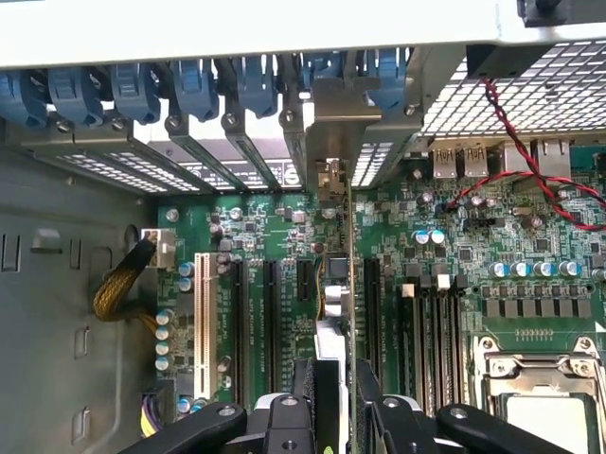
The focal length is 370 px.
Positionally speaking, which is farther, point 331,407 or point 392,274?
point 392,274

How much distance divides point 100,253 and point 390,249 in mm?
165

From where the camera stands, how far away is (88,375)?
18.1 centimetres

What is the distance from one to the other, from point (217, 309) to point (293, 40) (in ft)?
0.60

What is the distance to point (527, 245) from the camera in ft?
0.74

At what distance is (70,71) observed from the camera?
117mm

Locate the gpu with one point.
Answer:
(343, 265)

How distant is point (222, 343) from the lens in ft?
0.76

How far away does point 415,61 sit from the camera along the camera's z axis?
11.9 cm

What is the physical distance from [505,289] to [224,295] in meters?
0.17

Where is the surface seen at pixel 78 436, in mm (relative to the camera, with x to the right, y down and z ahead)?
(-105, 97, 173)

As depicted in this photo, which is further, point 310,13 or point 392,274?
point 392,274

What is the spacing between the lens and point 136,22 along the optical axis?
0.09m

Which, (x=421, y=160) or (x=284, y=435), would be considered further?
(x=421, y=160)

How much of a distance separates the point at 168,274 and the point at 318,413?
0.15m

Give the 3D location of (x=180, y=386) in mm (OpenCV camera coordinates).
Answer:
(-75, 96, 229)

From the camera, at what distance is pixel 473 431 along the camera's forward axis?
0.300 ft

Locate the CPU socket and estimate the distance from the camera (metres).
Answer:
[540,397], 0.211 metres

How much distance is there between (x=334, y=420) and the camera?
0.410ft
